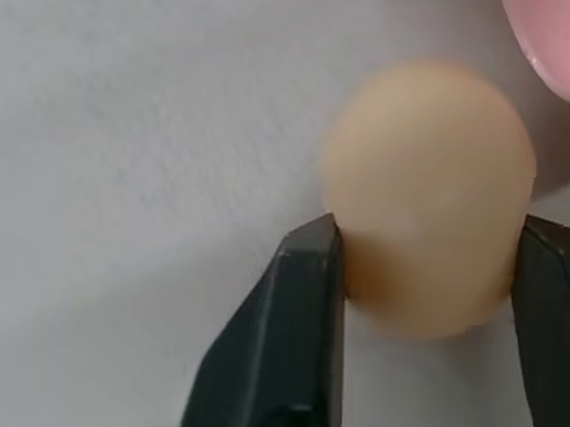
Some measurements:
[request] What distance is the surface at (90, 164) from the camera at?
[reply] 137 mm
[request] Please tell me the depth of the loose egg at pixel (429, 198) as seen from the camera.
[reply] 91 mm
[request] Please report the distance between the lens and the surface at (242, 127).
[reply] 129 mm
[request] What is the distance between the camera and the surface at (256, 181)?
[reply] 123 mm
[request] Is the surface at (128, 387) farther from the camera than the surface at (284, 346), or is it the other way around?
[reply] the surface at (128, 387)
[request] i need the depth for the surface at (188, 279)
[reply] 123 mm
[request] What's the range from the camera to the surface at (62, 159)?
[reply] 139 mm
